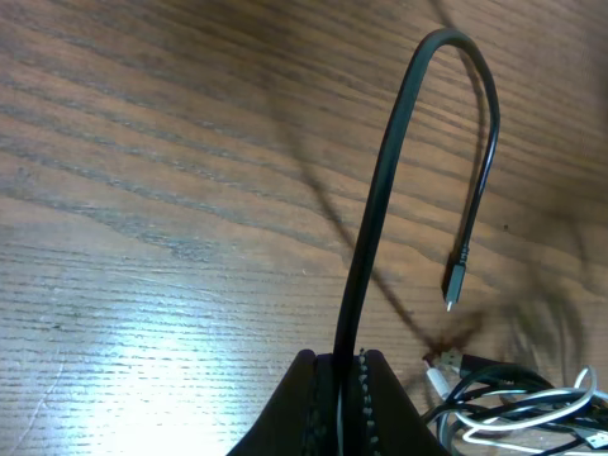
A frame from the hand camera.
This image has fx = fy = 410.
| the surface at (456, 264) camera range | 22 cm |
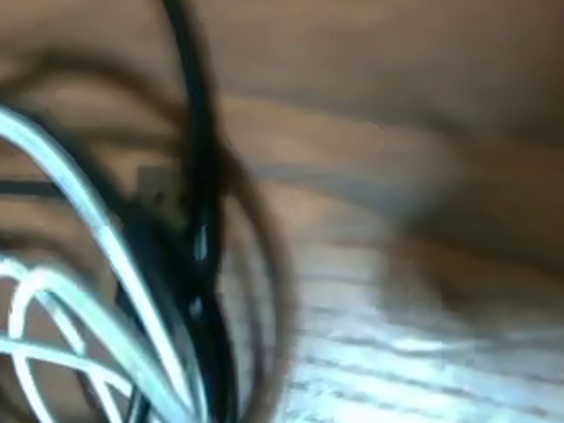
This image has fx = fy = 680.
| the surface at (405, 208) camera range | 12 cm |
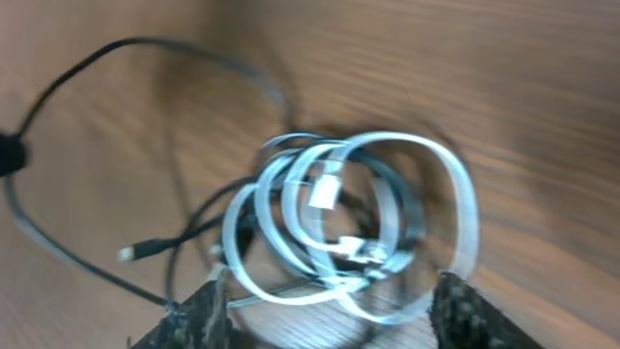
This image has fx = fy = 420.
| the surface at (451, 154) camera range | 23 cm |
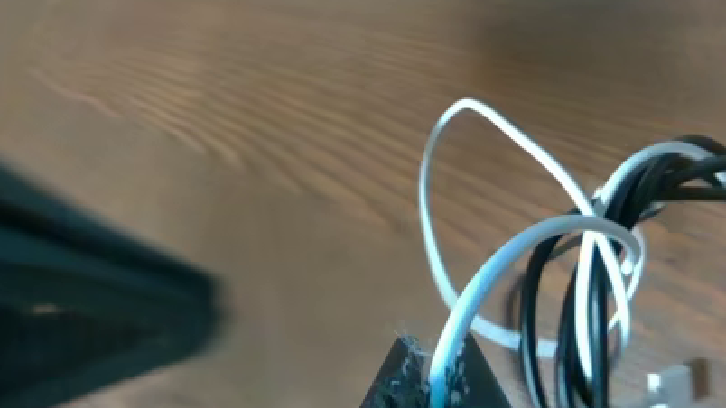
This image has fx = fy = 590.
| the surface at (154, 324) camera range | 15 cm |
